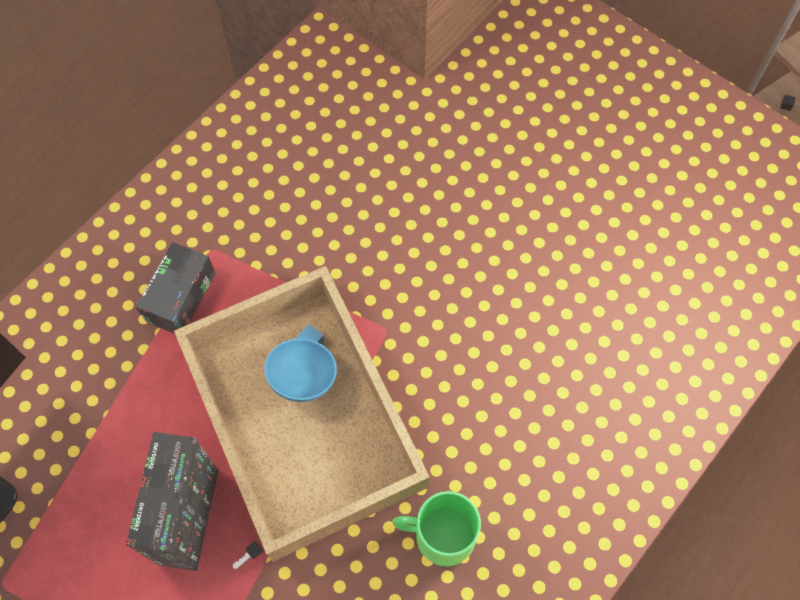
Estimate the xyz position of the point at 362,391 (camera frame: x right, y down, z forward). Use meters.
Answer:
(-0.060, 0.147, 1.591)

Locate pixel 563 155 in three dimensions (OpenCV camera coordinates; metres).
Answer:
(0.291, -0.257, 1.764)

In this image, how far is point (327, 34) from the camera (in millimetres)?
1868

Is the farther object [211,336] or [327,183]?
[327,183]

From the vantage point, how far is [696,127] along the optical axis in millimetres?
1785

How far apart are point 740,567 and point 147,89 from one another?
6.242 ft

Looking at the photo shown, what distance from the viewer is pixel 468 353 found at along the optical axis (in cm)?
162.0

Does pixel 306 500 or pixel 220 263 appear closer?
pixel 306 500

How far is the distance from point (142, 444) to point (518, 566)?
2.010ft

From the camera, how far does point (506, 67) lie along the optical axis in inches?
72.34

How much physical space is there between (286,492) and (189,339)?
0.287 m

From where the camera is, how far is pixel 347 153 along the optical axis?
176.8 centimetres

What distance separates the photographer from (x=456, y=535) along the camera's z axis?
4.931 ft

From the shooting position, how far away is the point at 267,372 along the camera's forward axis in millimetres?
1543

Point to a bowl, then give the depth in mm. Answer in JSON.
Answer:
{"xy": [300, 370], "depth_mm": 1577}

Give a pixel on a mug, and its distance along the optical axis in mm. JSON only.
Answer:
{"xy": [444, 528], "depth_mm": 1507}

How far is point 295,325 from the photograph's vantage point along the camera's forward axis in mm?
1636

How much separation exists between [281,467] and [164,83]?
4.879ft
